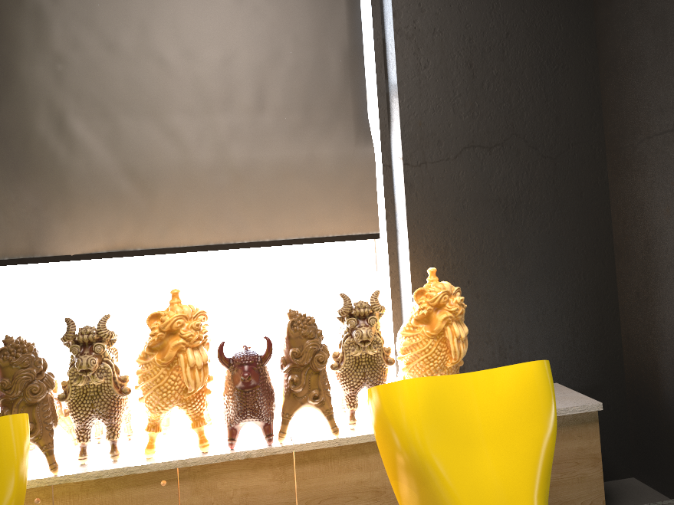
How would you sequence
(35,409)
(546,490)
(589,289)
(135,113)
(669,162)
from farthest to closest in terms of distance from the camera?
1. (589,289)
2. (135,113)
3. (669,162)
4. (35,409)
5. (546,490)

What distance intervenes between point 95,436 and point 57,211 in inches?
40.4

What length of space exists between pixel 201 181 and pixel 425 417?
67.4 inches

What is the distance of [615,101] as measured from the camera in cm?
336

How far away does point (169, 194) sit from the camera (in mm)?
3292

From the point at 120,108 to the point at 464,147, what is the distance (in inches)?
66.6

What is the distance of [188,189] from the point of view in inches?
130

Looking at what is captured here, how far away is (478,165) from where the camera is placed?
132 inches

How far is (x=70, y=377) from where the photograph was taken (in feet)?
8.73

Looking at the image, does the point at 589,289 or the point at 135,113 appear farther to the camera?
the point at 589,289

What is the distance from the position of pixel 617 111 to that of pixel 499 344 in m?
1.32

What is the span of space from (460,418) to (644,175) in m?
1.69

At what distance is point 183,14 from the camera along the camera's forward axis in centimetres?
328

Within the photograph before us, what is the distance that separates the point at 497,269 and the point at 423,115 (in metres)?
0.85

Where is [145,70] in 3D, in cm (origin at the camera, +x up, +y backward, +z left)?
(88, -326, 93)

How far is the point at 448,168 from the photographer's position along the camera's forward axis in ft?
10.9

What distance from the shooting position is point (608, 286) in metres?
3.51

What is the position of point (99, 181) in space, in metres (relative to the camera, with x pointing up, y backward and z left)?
(0.34, -3.22, 1.12)

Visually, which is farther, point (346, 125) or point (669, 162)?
point (346, 125)

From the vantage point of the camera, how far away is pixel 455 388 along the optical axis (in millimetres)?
2278

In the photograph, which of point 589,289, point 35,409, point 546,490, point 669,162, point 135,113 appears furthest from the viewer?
point 589,289

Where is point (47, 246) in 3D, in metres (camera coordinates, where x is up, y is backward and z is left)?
(0.03, -3.20, 1.35)
